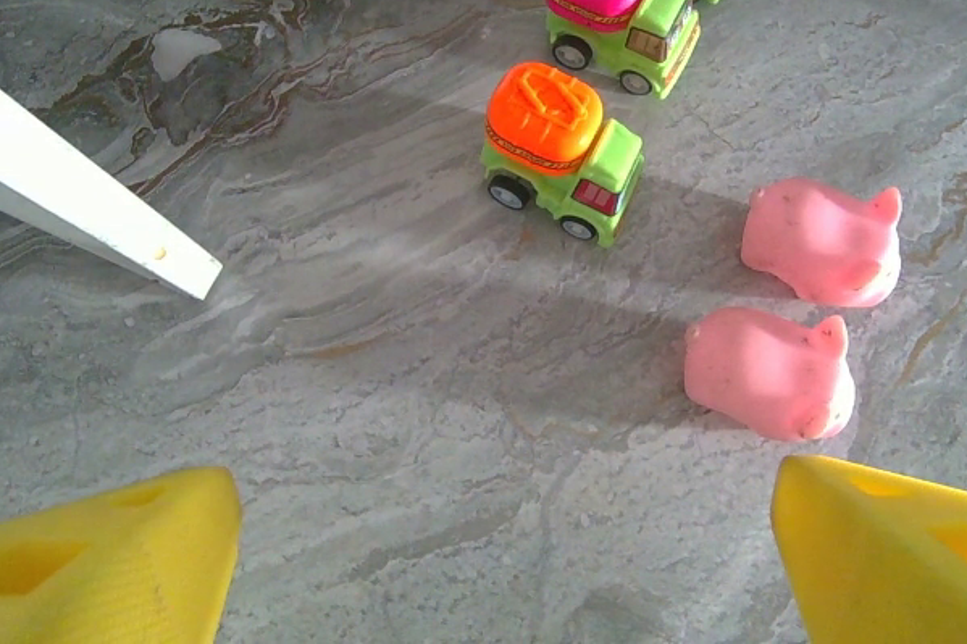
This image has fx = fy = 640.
From the lens, the orange-topped truck at (562,152) is about 16 centimeters away.
The approach-axis offset between the TCP and the magenta-topped truck at (622,12) is 13 centimeters.
To center the magenta-topped truck at (622,12) on the tool axis, the gripper moves 4 centimeters right and 6 centimeters up.
Relative to the gripper, the orange-topped truck at (562,152) is on the right.
